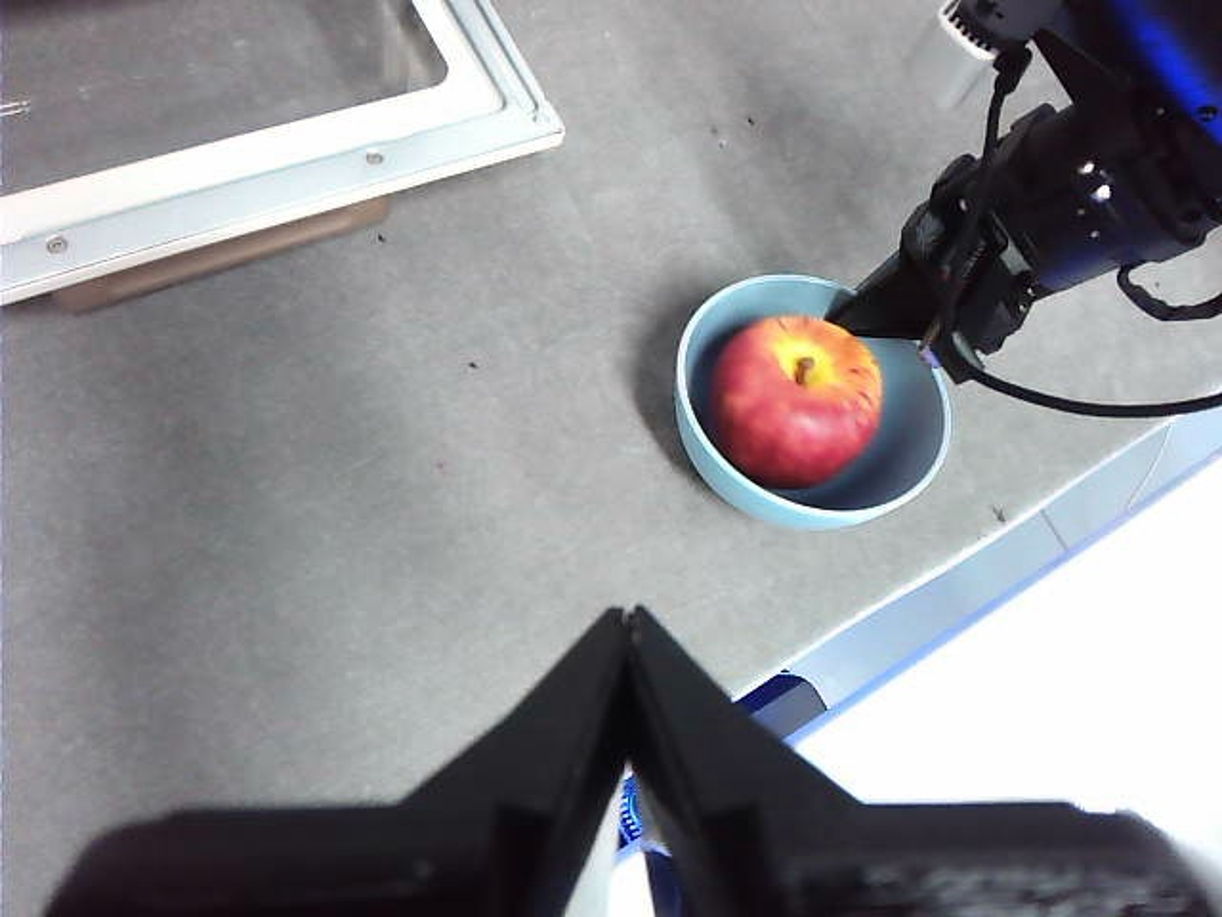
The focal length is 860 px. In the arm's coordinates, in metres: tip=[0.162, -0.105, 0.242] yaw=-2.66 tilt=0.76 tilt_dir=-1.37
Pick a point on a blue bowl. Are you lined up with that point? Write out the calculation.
Blue bowl: at (902, 459)
Going straight down, the gripper lands at: (476, 746)
Offset right in the picture: about 0.174 m
Offset up in the picture: about 0.119 m
Picture right, in the arm's axes = (cos(yaw), sin(yaw)) = (cos(-2.66), sin(-2.66)) = (-0.886, -0.463)
Picture up, in the arm's axes = (-sin(yaw), cos(yaw)) = (0.463, -0.886)
Move = offset right * picture right + offset up * picture up = 0.174 * (-0.886, -0.463) + 0.119 * (0.463, -0.886) = (-0.099, -0.186) m
Goal = tip + move = (0.162, -0.105) + (-0.099, -0.186) = (0.063, -0.291) m
Length of the move = sqrt((-0.099)^2 + (-0.186)^2) = 0.211 m
Lined up (within 0.02 m)? 0.211 >= 0.02, so no
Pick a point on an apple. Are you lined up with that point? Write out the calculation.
Apple: at (795, 381)
Going straight down, the gripper lands at: (476, 746)
Offset right in the picture: about 0.116 m
Offset up in the picture: about 0.142 m
Picture right, in the arm's axes = (cos(yaw), sin(yaw)) = (cos(-2.66), sin(-2.66)) = (-0.886, -0.463)
Picture up, in the arm's axes = (-sin(yaw), cos(yaw)) = (0.463, -0.886)
Move = offset right * picture right + offset up * picture up = 0.116 * (-0.886, -0.463) + 0.142 * (0.463, -0.886) = (-0.037, -0.180) m
Goal = tip + move = (0.162, -0.105) + (-0.037, -0.180) = (0.125, -0.285) m
Length of the move = sqrt((-0.037)^2 + (-0.180)^2) = 0.184 m
Lined up (within 0.02 m)? 0.184 >= 0.02, so no
